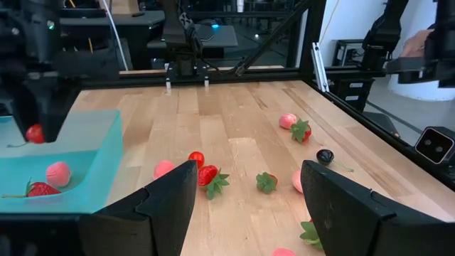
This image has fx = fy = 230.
With 12 o'clock as straight ahead, which is closer to the direction of the red strawberry at (301, 128) for a viewer in front of the camera looking back at it: 3 o'clock or 9 o'clock?
9 o'clock

If a scanner read the photo column by column starting from the right, which would it reach first: the red strawberry at (301, 128) or the red fruit at (33, 134)?
The red strawberry

Would the red fruit at (33, 134) need a longer hook than the red strawberry at (301, 128) to pull it in to the camera?
No

